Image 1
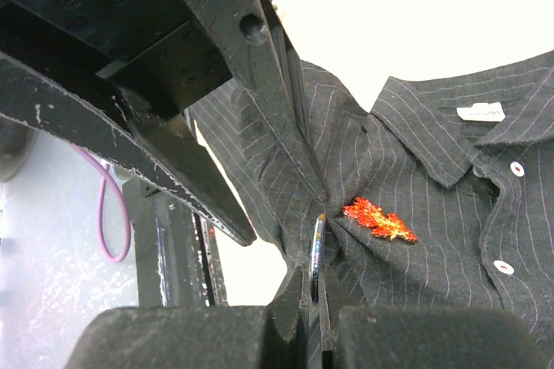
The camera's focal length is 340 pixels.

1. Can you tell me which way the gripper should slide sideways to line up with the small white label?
Right.
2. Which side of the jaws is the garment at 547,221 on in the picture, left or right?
Right.
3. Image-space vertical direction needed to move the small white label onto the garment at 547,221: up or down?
Down.
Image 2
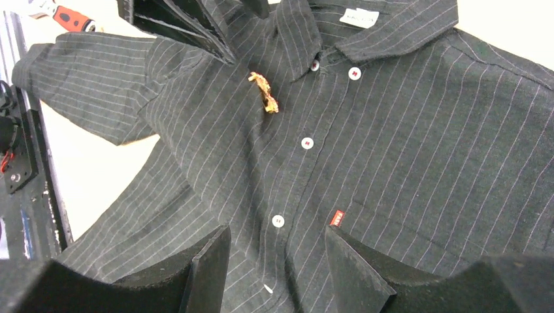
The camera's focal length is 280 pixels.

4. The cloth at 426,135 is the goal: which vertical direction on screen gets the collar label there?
Down.
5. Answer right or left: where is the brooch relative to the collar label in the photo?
Left.
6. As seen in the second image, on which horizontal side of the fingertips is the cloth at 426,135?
Right.
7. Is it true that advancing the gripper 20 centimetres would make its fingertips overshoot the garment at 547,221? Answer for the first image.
Yes.
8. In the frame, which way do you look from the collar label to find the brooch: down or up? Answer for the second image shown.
Down.
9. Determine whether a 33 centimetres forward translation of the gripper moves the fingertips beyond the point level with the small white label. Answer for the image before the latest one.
Yes.
